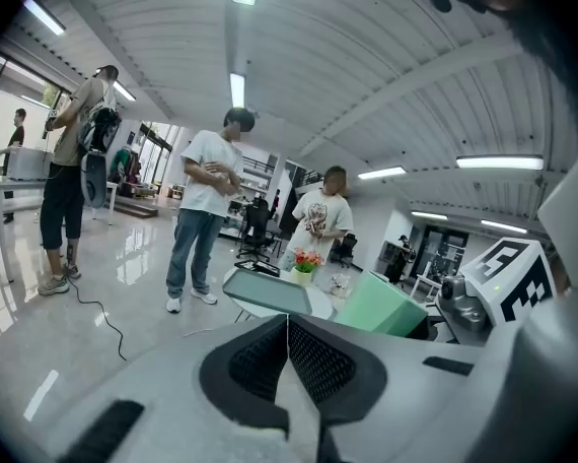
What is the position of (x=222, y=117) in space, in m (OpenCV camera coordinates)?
(-1.538, -2.703, 2.997)

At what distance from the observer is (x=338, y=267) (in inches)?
176.59

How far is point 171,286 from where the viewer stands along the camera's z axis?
1009 millimetres

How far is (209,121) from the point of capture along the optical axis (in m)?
3.232

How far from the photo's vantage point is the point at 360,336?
0.065m

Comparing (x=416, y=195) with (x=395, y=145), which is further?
(x=416, y=195)

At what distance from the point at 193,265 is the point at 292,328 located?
1.391m

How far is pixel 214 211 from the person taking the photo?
39.99 inches

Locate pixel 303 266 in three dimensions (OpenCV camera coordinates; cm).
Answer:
(7.3, 17.2, 73.8)

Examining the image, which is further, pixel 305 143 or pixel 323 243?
pixel 305 143

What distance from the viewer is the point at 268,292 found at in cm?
57.7

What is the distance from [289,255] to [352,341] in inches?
58.04

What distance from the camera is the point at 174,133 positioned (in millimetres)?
4472

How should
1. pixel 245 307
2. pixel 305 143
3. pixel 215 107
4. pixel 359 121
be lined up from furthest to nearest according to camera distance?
1. pixel 305 143
2. pixel 215 107
3. pixel 359 121
4. pixel 245 307

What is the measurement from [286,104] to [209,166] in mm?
2344

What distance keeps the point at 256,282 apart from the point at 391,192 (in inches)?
209.39

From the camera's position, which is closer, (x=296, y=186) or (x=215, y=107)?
(x=215, y=107)

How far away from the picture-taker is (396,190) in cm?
406.5

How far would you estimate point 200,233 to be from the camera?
1.104 m

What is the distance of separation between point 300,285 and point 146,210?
13.802ft

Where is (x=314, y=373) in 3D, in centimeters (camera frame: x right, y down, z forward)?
(1.5, 8.0, 6.7)

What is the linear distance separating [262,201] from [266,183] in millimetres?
1809

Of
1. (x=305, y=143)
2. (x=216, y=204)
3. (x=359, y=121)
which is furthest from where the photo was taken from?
(x=305, y=143)
